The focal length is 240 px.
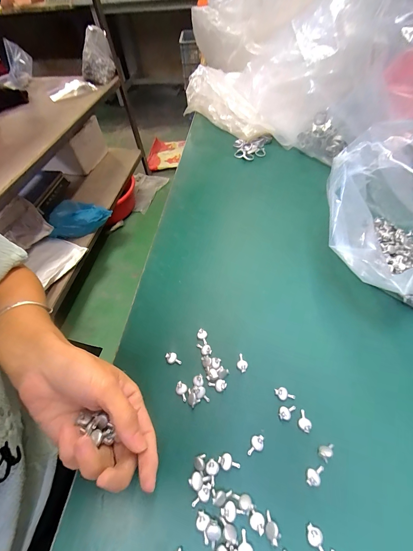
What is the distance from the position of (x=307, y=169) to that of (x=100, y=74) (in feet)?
4.395

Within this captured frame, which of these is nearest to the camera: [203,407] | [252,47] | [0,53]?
[203,407]

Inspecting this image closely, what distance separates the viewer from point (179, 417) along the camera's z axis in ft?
0.752

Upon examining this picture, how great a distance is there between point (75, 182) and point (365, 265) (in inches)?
64.09

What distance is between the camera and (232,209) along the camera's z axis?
0.405 m

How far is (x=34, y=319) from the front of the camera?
241mm

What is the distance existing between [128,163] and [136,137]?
254mm

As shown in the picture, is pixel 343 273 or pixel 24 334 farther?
pixel 343 273

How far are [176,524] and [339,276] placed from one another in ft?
0.958

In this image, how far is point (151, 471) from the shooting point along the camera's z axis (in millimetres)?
173

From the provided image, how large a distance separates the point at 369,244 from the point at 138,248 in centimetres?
116.6

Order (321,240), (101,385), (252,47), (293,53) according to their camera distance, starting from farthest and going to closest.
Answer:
(252,47), (293,53), (321,240), (101,385)

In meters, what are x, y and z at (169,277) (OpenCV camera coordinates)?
(-0.049, 0.002, 0.323)

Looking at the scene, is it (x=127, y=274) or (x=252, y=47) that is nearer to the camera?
(x=252, y=47)

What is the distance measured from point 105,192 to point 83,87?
494 millimetres

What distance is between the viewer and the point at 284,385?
0.771 ft

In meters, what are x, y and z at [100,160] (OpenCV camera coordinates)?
(-0.648, -0.699, 1.481)

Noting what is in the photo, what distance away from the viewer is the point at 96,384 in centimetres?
18.6

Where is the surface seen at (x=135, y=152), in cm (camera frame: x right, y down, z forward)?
(-45.6, -79.1, 156.6)

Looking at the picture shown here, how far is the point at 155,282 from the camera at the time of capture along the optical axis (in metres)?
0.318

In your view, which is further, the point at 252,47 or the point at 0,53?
the point at 0,53

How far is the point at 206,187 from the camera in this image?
447 millimetres

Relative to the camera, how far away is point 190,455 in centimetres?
20.7
